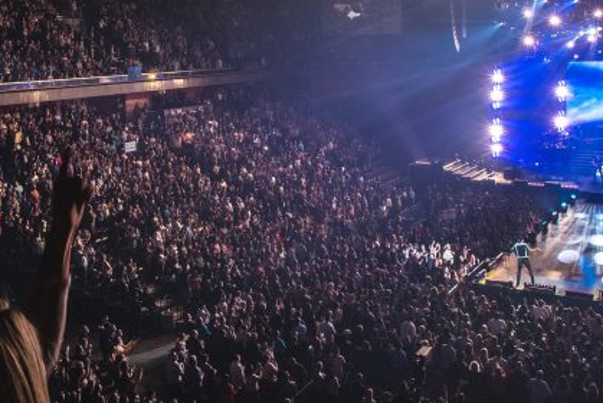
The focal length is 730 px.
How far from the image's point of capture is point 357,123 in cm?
3549

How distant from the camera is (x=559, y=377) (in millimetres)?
11929

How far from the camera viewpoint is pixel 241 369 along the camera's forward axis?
37.5 ft

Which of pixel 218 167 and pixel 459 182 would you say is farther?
pixel 459 182

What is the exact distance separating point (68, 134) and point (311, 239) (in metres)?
8.10

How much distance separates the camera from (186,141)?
25.2m

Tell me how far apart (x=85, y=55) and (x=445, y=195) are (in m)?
13.7

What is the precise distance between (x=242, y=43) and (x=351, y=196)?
10.8 meters

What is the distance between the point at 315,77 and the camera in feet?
116

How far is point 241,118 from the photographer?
29.1 m

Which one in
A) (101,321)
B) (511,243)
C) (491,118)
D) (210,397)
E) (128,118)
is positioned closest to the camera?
(210,397)

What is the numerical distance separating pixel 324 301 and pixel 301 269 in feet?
7.68

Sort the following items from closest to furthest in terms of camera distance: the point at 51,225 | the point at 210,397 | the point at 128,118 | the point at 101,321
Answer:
the point at 51,225 → the point at 210,397 → the point at 101,321 → the point at 128,118

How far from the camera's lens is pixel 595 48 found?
99.4 feet

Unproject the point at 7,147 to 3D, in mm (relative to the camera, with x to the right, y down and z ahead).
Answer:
(-8251, -1526, 19683)

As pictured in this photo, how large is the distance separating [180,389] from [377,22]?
28101mm

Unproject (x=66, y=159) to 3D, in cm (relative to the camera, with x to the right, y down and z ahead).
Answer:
(-68, -12, 203)

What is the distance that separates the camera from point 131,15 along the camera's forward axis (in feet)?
89.2

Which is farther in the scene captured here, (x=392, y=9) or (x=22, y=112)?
(x=392, y=9)

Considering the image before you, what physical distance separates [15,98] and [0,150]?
2151 mm

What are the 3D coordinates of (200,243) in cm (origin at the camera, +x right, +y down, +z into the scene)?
(-259, 103, 1832)

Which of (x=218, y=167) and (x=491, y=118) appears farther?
(x=491, y=118)

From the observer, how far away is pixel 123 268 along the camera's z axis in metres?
16.7
